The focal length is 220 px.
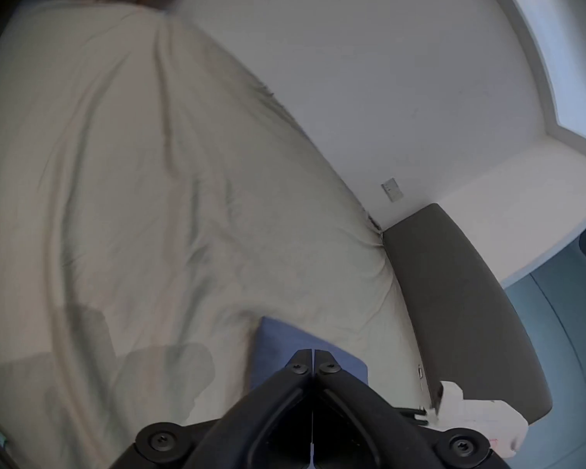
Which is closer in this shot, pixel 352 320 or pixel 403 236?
pixel 352 320

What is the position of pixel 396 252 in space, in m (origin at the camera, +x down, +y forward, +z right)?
(0.114, 1.344, 0.680)

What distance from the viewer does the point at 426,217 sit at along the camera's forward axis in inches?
53.16

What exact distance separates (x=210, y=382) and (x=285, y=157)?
0.646 meters

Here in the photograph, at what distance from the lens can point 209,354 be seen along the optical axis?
0.591 feet

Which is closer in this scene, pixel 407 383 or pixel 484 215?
pixel 407 383

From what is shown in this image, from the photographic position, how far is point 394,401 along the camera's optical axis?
0.390m

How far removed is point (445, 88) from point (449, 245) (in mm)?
1008

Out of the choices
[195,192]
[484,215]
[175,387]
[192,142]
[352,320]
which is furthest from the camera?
[484,215]

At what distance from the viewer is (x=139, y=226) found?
189mm

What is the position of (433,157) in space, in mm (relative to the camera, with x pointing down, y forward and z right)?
(-549, 1248, 934)

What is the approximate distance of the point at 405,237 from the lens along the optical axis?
1.375m

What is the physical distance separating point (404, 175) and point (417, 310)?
90.5 centimetres

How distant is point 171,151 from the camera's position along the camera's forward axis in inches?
10.92

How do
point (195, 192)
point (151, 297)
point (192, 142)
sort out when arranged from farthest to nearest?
1. point (192, 142)
2. point (195, 192)
3. point (151, 297)

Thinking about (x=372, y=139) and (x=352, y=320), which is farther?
(x=372, y=139)

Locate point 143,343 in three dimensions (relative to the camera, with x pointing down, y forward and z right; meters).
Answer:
(0.084, 0.138, -0.124)

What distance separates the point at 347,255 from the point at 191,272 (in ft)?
1.684

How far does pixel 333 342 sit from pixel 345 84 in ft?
4.296

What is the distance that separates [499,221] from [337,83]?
1.281 meters

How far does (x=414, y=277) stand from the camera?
3.668 feet

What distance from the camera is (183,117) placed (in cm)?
34.3

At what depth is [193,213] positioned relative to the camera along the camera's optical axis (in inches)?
10.15
